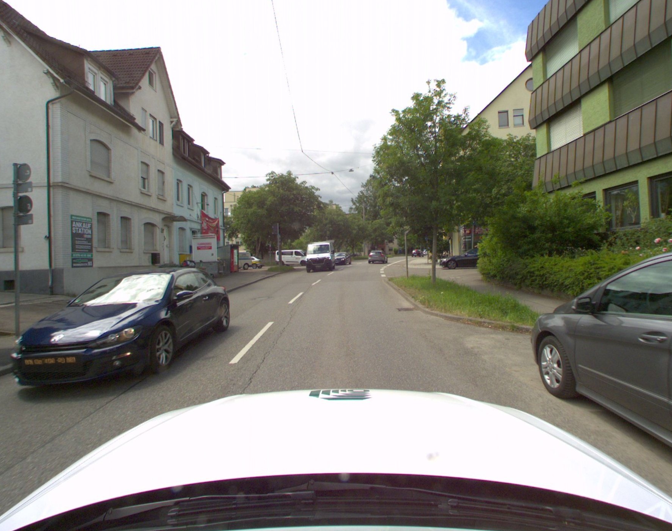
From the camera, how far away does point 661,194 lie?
33.0 feet

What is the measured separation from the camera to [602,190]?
1187cm

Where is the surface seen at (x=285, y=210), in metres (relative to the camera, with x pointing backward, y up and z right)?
(-33.04, 4.89, -4.57)

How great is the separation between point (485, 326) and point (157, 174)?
19.5 metres

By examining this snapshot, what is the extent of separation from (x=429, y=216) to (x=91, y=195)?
13446 millimetres

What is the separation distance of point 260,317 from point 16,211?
5.81 m

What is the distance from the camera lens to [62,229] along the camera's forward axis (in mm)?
13385

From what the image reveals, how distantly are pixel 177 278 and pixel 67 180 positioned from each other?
10274mm

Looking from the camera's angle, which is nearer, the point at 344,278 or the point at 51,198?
the point at 51,198

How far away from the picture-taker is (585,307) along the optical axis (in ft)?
11.2

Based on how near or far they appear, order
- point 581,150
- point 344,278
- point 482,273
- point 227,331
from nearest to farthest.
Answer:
point 227,331, point 581,150, point 482,273, point 344,278

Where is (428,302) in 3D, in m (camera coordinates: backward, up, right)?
(-9.35, -0.92, 2.32)

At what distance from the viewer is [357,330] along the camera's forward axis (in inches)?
275

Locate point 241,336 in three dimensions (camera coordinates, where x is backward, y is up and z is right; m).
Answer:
(-6.79, -1.28, -1.72)

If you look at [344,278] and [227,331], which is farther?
[344,278]

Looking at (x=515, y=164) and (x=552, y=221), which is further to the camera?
(x=515, y=164)

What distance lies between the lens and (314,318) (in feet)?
27.3

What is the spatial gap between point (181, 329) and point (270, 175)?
102ft

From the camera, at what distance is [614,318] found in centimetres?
307

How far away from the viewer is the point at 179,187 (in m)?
23.7

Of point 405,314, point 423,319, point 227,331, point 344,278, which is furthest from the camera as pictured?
point 344,278

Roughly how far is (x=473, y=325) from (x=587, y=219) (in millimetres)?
5836

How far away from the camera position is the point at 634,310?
2.94 m
